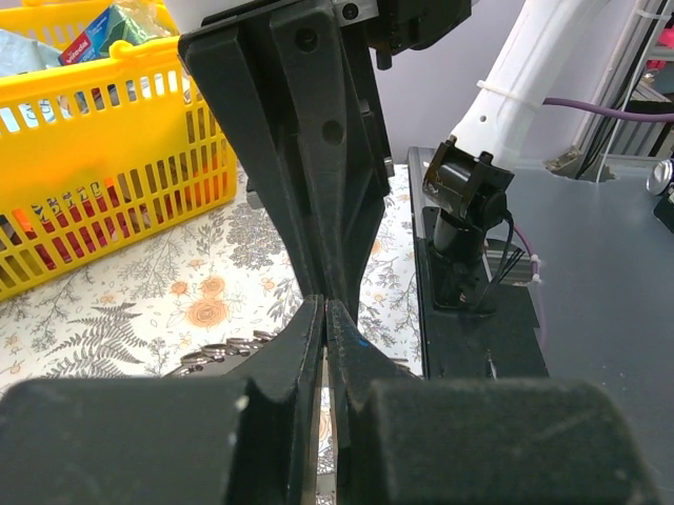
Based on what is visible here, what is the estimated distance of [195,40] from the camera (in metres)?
0.15

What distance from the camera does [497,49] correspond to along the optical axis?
24.95 inches

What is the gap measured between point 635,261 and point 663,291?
0.05 meters

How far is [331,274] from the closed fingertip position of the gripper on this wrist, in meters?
0.01

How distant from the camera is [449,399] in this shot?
0.03 meters

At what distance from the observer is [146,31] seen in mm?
539

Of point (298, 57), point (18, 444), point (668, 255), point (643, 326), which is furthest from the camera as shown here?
point (668, 255)

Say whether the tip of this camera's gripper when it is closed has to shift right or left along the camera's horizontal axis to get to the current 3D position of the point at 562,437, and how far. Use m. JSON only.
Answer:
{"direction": "right", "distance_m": 0.019}

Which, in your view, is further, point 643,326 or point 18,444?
point 643,326

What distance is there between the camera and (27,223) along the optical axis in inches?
16.98

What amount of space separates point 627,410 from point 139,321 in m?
0.49

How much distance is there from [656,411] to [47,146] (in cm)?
63.1

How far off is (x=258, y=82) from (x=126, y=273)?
1.395 ft

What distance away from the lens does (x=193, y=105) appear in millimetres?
483

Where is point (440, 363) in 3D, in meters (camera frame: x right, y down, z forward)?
(0.112, 0.107, 0.413)

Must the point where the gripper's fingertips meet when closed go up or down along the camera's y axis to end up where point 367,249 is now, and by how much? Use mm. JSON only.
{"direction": "up", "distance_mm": 21}

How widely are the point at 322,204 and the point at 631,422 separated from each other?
0.39 meters

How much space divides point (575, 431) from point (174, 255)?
1.787 ft

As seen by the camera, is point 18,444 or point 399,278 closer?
point 18,444

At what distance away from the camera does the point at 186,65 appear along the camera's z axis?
0.487 feet

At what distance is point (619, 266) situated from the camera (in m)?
0.53

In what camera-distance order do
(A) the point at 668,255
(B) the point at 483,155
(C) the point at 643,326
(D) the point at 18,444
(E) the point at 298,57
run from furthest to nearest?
1. (A) the point at 668,255
2. (C) the point at 643,326
3. (B) the point at 483,155
4. (E) the point at 298,57
5. (D) the point at 18,444

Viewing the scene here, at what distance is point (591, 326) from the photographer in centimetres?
45.3

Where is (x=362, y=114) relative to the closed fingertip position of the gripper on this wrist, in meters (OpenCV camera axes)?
(0.016, -0.080, 0.029)

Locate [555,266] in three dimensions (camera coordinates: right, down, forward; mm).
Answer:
(291, 13, 526)

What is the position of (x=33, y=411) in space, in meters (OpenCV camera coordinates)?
(-0.023, 0.012, 0.032)

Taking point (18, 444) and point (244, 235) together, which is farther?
point (244, 235)
